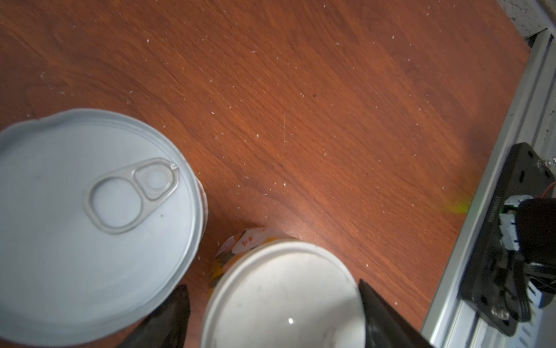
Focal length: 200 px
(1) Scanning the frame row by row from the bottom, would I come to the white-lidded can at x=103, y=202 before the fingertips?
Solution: No
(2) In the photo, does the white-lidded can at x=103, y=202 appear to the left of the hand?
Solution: Yes
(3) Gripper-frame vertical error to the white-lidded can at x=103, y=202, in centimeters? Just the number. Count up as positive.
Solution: +4.9
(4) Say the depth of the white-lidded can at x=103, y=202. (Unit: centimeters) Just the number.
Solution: 7.2
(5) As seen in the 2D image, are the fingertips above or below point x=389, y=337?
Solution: Above
